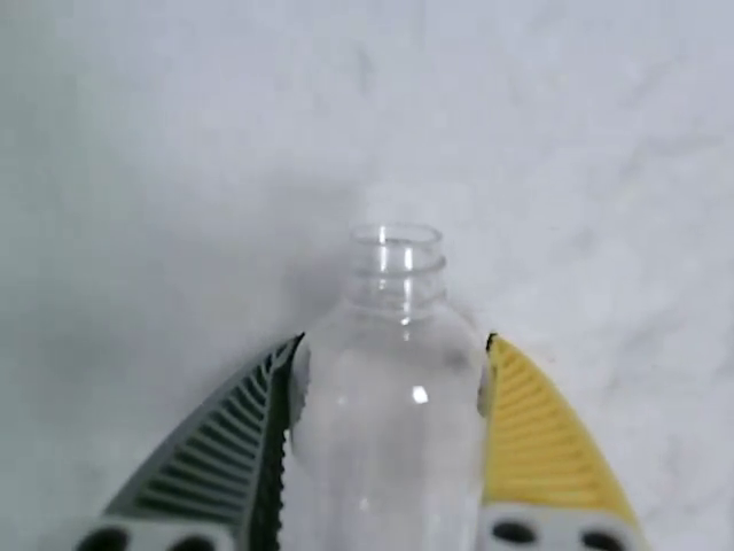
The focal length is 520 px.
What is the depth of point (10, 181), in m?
0.129
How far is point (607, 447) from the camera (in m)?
0.131
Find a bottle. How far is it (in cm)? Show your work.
Pixel: (388, 429)
Edge pixels: (291, 386), (481, 390)
Size in the image = √((481 - 291)² + (390 - 386)²) = 190 px
True size ≈ 4.8 cm
Distance from the camera = focal length × true size / size in the image = 520 × 4.8 / 190 = 13.1 cm
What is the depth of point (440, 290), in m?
0.129
